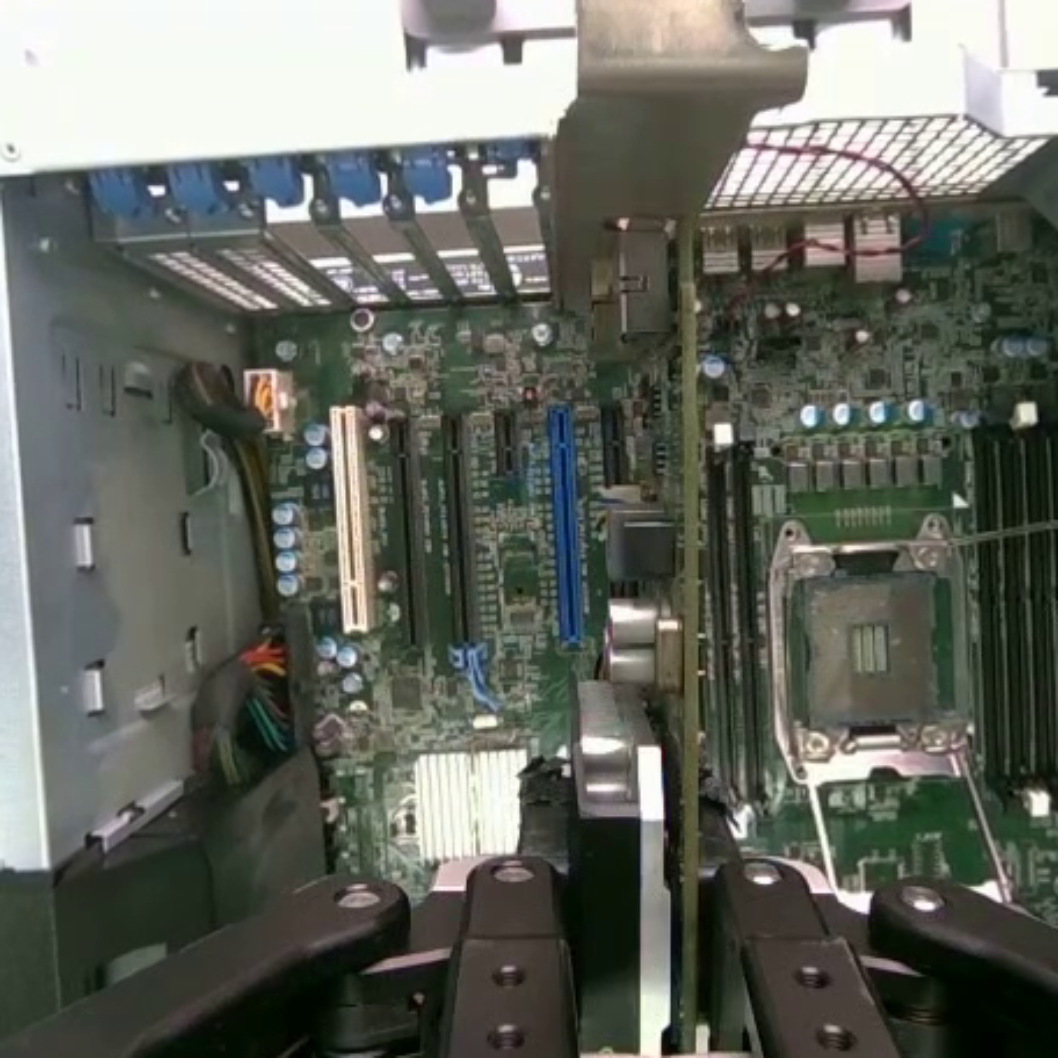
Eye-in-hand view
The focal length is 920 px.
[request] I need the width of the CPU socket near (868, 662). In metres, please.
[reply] Probably around 0.076 metres.
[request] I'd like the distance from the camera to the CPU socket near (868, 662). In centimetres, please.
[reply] The camera is 35.6 centimetres from the CPU socket near (868, 662).
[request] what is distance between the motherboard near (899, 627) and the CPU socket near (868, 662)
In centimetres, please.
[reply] About 1.8 centimetres, straight-line.
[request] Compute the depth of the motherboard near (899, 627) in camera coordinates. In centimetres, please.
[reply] The depth is 35.6 centimetres.
